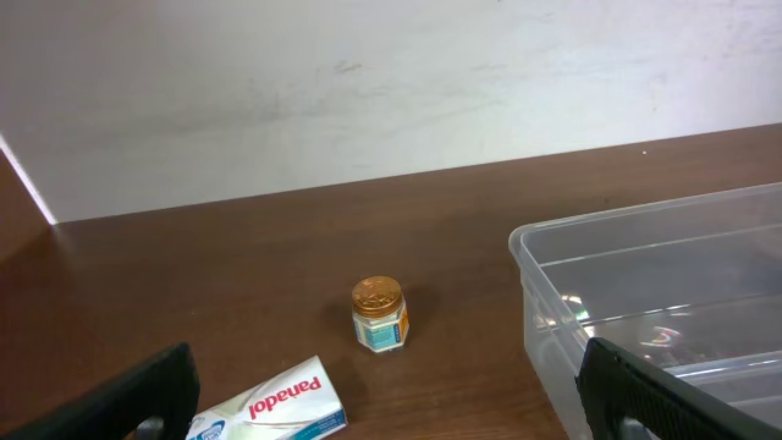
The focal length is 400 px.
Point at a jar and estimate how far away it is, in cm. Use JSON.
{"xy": [381, 324], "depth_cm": 30.7}
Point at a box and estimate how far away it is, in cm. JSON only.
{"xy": [288, 408], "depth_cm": 25.9}
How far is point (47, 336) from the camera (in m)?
0.403
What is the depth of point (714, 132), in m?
0.622
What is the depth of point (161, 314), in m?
0.409
